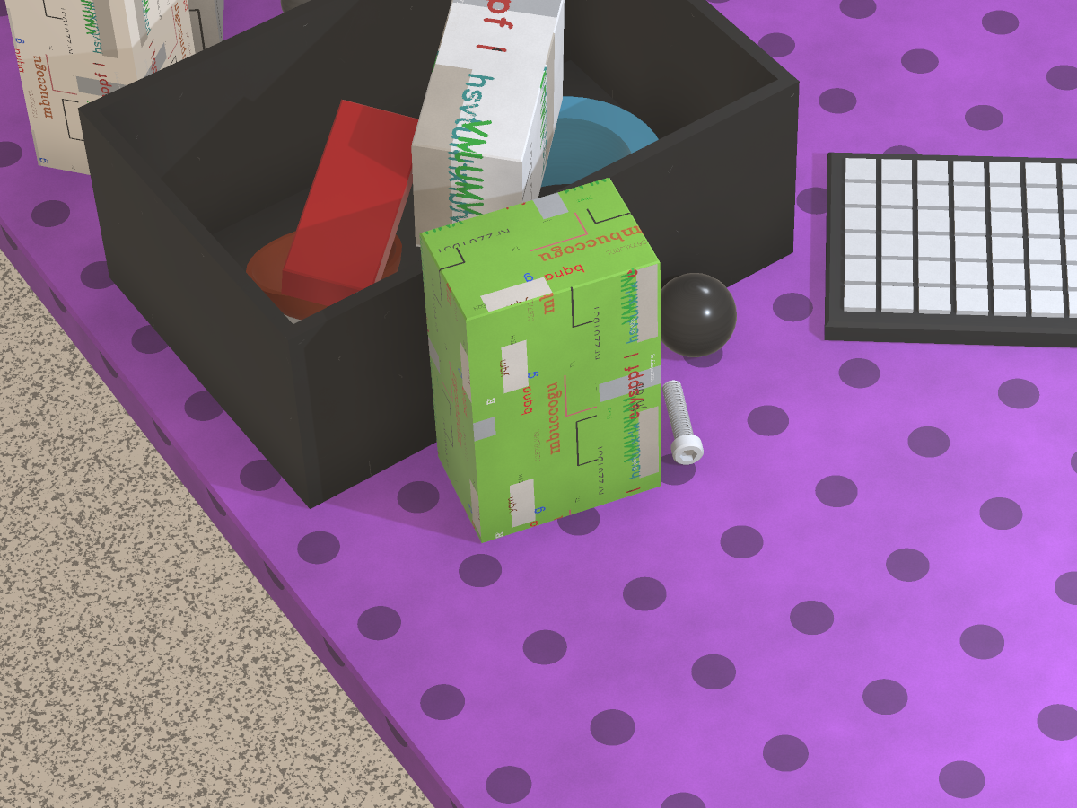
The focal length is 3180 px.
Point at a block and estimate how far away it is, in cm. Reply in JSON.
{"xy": [352, 206], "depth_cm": 156.0}
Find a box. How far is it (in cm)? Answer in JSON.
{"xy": [545, 357], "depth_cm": 146.8}
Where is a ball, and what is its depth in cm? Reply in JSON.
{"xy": [696, 315], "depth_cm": 159.4}
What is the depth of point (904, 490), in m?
1.560
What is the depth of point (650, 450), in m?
1.543
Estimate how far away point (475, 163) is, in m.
1.549
